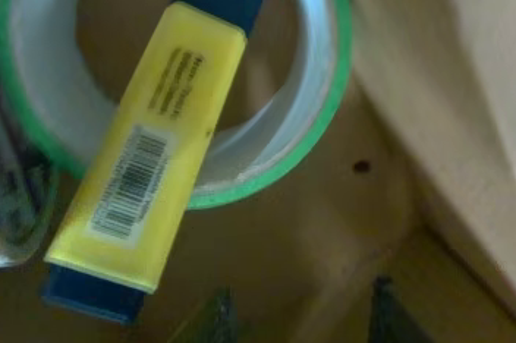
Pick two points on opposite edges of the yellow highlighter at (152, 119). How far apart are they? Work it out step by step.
Actual size ≈ 2.4 cm
Edges: (120, 104), (208, 146)
Apparent size = √((208 - 120)² + (146 - 104)²) = 98 px
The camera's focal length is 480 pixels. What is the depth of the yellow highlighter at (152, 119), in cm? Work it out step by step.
Depth = focal length · actual size / apparent size = 480 · 2.4 / 98 = 11.8 cm
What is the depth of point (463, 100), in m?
0.104
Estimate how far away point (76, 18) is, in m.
0.157
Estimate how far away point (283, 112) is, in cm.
14.4
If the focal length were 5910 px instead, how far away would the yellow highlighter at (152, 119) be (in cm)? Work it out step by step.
Depth = focal length · actual size / apparent size = 5910 · 2.4 / 98 = 144.7 cm
